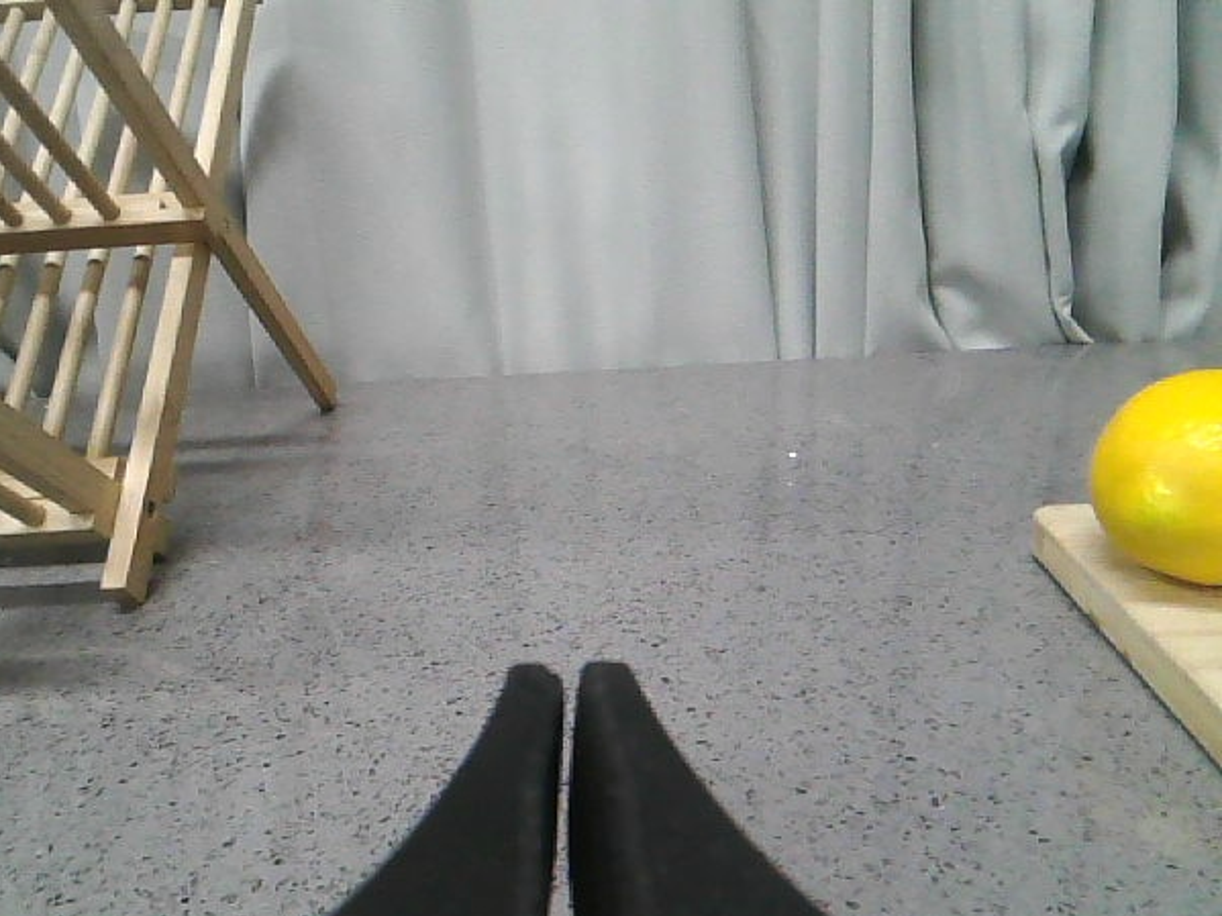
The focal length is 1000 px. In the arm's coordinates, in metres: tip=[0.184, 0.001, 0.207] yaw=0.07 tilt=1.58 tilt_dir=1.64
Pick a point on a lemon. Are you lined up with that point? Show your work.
Lemon: at (1165, 476)
Spot straight below the gripper: below the picture
Offset right in the picture ~ 0.172 m
Offset up in the picture ~ 0.172 m
Picture right, in the arm's axes = (cos(yaw), sin(yaw)) = (cos(0.07), sin(0.07)) = (0.998, 0.070)
Picture up, in the arm's axes = (-sin(yaw), cos(yaw)) = (-0.070, 0.998)
Move = offset right * picture right + offset up * picture up = 0.172 * (0.998, 0.070) + 0.172 * (-0.070, 0.998) = (0.160, 0.184) m
Goal = tip + move = (0.184, 0.001) + (0.160, 0.184) = (0.344, 0.185) m
Length of the move = sqrt(0.160**2 + 0.184**2) = 0.244 m
Lined up (within 0.02 m)? 0.244 >= 0.02, so no
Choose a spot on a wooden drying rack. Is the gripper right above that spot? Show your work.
Wooden drying rack: at (84, 241)
Spot straight below the gripper: below the picture
Offset right in the picture ~ -0.216 m
Offset up in the picture ~ 0.378 m
Picture right, in the arm's axes = (cos(yaw), sin(yaw)) = (cos(0.07), sin(0.07)) = (0.998, 0.070)
Picture up, in the arm's axes = (-sin(yaw), cos(yaw)) = (-0.070, 0.998)
Move = offset right * picture right + offset up * picture up = -0.216 * (0.998, 0.070) + 0.378 * (-0.070, 0.998) = (-0.242, 0.362) m
Goal = tip + move = (0.184, 0.001) + (-0.242, 0.362) = (-0.058, 0.363) m
Length of the move = sqrt((-0.242)**2 + 0.362**2) = 0.435 m
Lined up (within 0.02 m)? 0.435 >= 0.02, so no
